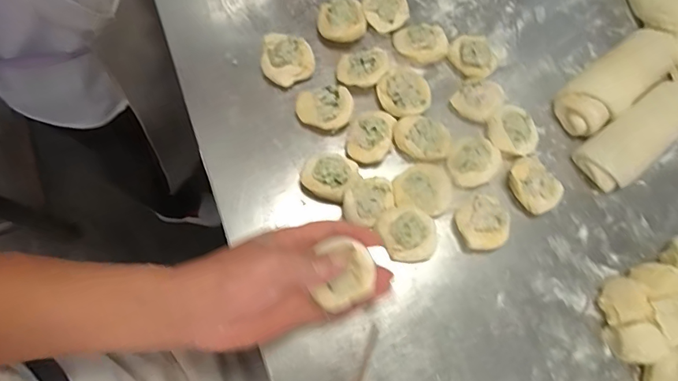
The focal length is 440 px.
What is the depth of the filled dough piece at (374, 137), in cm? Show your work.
Opposite edges: (371, 111), (371, 164)
Physical size ≈ 5.6 cm
Apparent size = 164 - 111 = 53 px
Depth = focal length * physical size / apparent size = 440 * 5.6 / 53 = 46.5 cm
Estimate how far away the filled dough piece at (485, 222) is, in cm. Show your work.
Opposite edges: (482, 194), (482, 251)
Physical size ≈ 5.7 cm
Apparent size = 251 - 194 = 57 px
Depth = focal length * physical size / apparent size = 440 * 5.7 / 57 = 44.0 cm
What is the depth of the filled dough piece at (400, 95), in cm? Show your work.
Opposite edges: (376, 92), (430, 92)
Physical size ≈ 6.0 cm
Apparent size = 430 - 376 = 54 px
Depth = focal length * physical size / apparent size = 440 * 6.0 / 54 = 48.9 cm
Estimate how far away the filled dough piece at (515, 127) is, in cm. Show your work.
Opposite edges: (487, 130), (537, 130)
Physical size ≈ 5.4 cm
Apparent size = 537 - 487 = 50 px
Depth = focal length * physical size / apparent size = 440 * 5.4 / 50 = 47.5 cm
